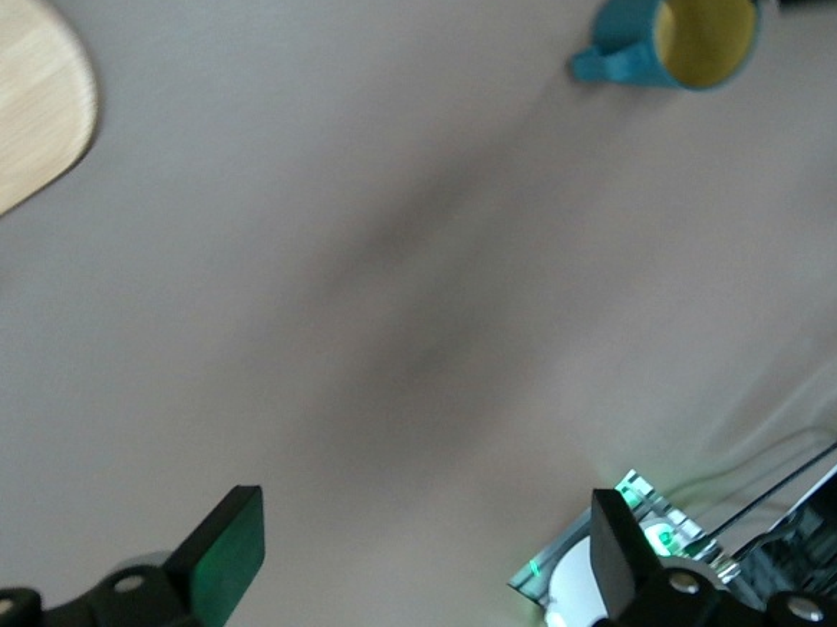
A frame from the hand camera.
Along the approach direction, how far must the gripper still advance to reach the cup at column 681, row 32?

11.2 in.

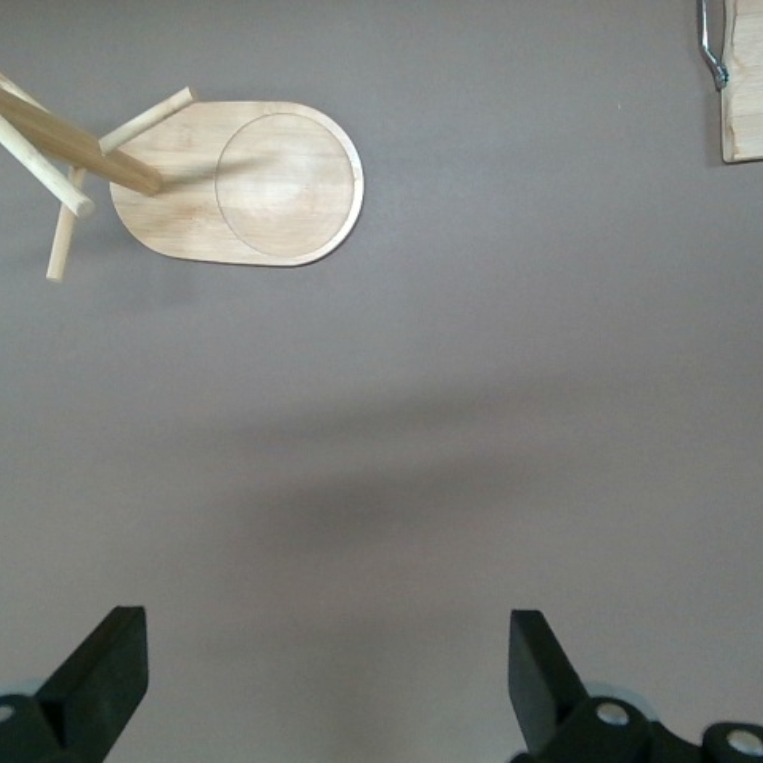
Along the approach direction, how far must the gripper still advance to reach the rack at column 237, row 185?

15.0 in.

